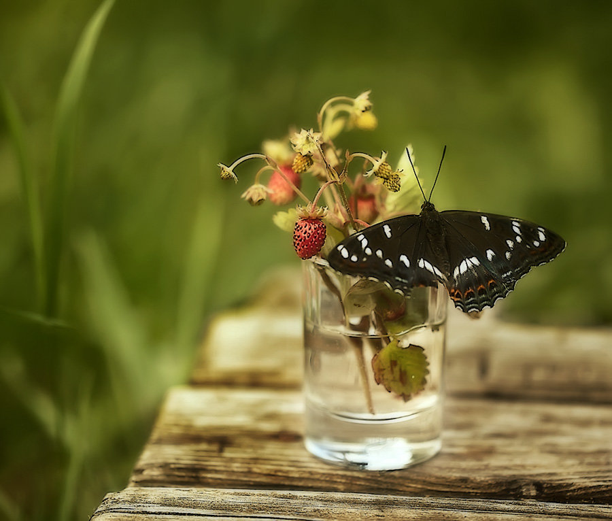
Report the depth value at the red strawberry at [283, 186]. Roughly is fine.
It's 32 cm away.

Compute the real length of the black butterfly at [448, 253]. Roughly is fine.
I'd put the black butterfly at [448, 253] at 7 cm.

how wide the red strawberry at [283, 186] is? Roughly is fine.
It's about 1 cm across.

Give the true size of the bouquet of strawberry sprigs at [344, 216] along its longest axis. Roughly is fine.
About 9 cm.

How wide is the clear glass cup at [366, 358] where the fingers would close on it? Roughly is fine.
I'd put it at 5 cm.

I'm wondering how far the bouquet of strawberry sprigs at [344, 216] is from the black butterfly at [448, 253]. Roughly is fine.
Best guess: 4 cm.

